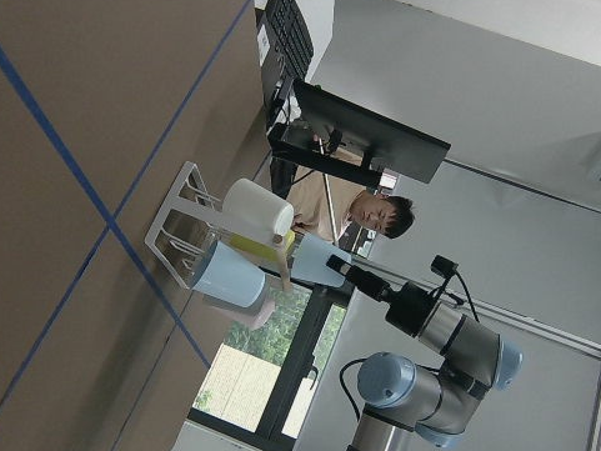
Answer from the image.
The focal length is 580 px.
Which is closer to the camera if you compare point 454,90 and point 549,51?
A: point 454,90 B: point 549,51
B
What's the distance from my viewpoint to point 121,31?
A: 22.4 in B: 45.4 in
A
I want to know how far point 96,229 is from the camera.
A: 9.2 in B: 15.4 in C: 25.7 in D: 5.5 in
C
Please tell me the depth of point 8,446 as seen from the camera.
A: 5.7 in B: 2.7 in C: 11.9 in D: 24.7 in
D
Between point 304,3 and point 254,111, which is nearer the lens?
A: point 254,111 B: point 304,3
A
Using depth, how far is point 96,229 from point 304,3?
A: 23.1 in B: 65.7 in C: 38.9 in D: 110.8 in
C
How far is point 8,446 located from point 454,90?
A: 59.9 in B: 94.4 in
B
